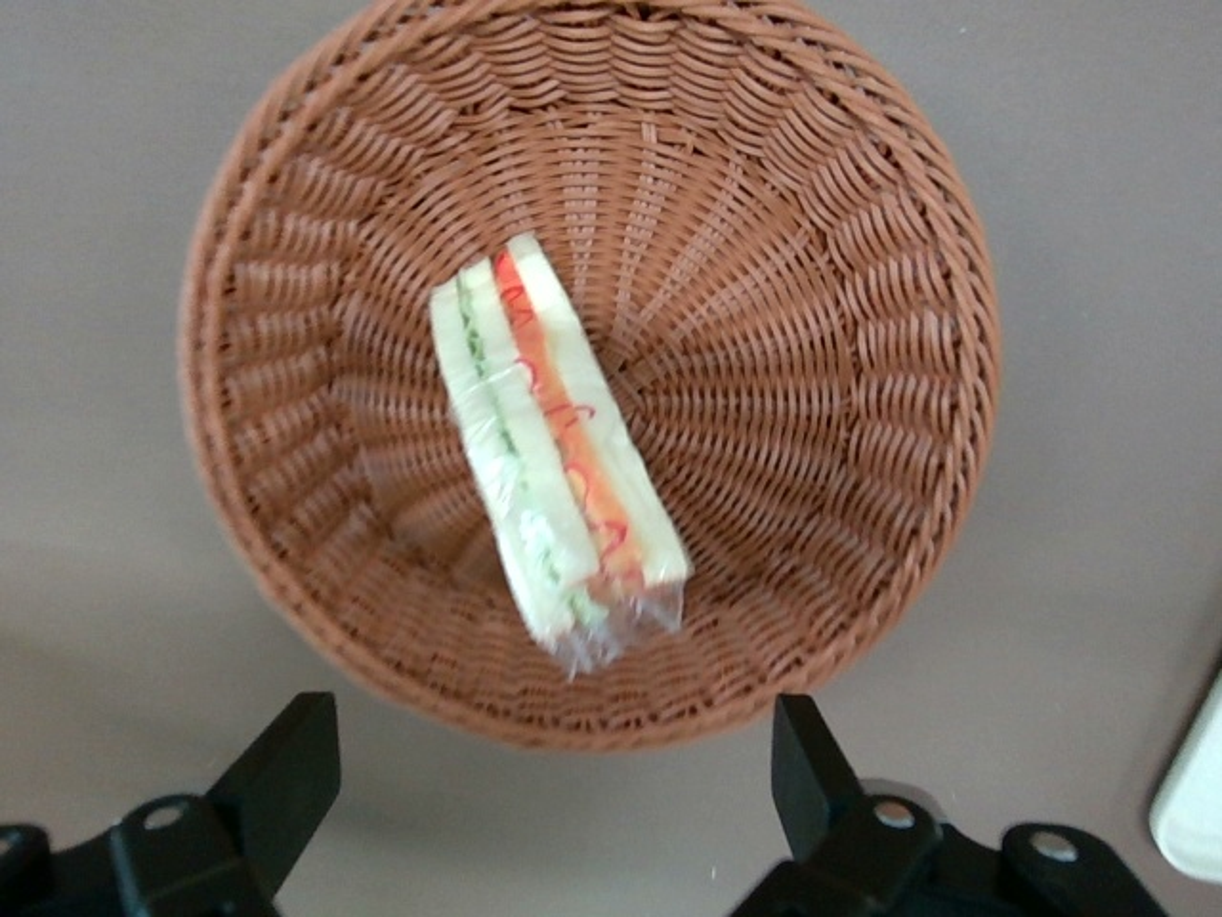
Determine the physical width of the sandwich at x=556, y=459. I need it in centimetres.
4.9 cm wide.
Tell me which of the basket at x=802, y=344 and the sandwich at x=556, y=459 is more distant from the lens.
The basket sits farther back.
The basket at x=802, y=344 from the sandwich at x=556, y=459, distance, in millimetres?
Around 128 mm, point to point.
